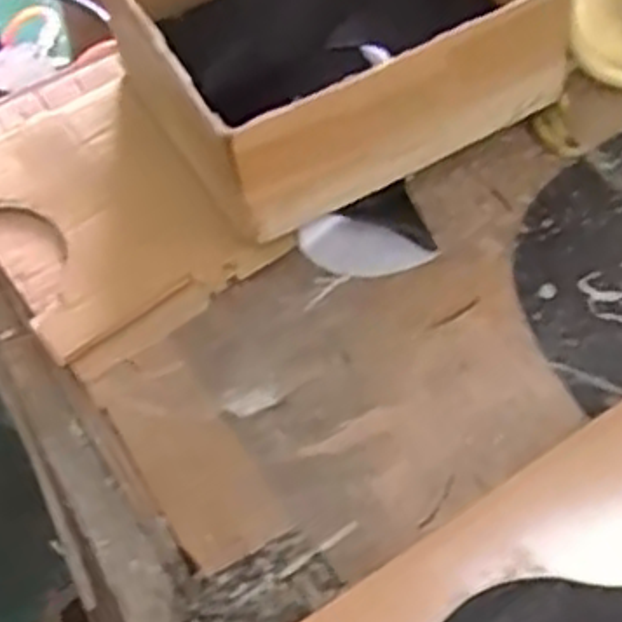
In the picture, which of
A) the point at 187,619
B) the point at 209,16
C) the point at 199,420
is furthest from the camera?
the point at 209,16

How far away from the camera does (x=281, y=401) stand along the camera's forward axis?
808mm

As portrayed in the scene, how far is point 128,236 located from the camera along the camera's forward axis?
2.917 ft

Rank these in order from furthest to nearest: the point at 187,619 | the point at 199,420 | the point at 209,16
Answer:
1. the point at 209,16
2. the point at 199,420
3. the point at 187,619

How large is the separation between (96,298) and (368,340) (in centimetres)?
22.8

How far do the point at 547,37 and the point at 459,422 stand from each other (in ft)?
1.056

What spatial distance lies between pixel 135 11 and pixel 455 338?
0.376 meters

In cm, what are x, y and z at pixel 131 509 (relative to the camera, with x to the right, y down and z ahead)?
(-13.5, 15.0, 79.4)

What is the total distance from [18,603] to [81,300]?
32.54 inches

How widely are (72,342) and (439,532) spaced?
33.3 centimetres

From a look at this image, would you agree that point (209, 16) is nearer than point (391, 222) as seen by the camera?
No

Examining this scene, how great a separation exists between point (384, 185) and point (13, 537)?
1003 mm

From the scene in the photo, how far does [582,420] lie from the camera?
0.788m

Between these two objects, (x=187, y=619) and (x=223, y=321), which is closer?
(x=187, y=619)

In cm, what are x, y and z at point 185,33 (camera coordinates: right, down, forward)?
(-11.6, -25.8, 96.7)

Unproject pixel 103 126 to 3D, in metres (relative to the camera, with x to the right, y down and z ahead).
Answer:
(-0.188, -0.168, 0.951)

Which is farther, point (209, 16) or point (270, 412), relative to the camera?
point (209, 16)

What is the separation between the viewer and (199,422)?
810 millimetres

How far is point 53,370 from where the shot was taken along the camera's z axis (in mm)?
857

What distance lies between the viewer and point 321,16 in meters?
0.906

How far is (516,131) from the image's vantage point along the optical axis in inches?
37.09

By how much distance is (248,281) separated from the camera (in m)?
0.863

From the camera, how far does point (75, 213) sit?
91.8 centimetres
